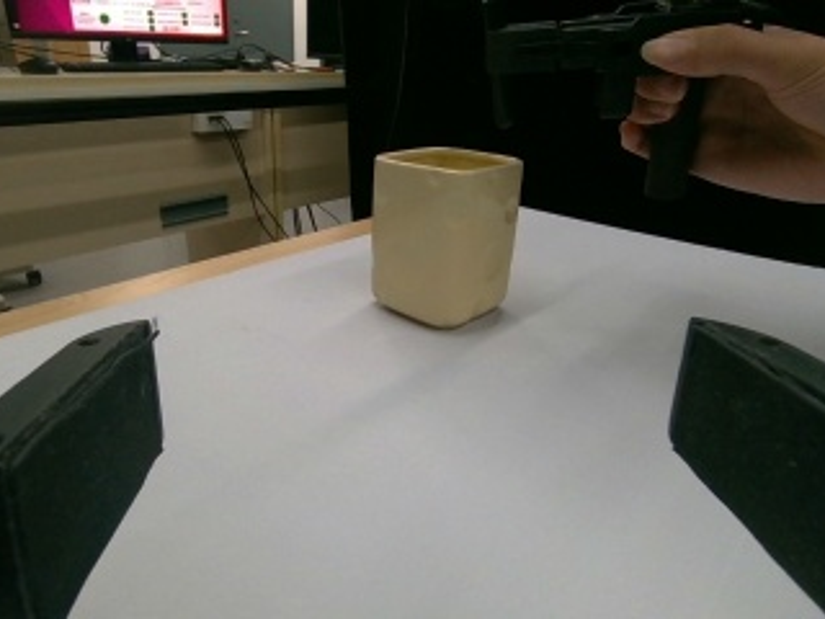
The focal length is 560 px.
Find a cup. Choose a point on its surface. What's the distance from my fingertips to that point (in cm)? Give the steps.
Where the fingertips would meet: at (401, 346), depth ≈ 11.4 cm
Cup: at (447, 233), depth ≈ 35.0 cm
Ahead = object depth - fingertip depth = 35.0 - 11.4 = 23.6 cm
Right of the fingertips ≈ 4.9 cm
Down from the fingertips ≈ -5.5 cm
Total distance = √(ahead² + right² + down²) = √(23.6² + 4.9² + (-5.5)²) = 24.7 cm
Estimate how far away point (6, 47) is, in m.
1.561
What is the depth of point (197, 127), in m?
1.501
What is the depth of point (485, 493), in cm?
24.3
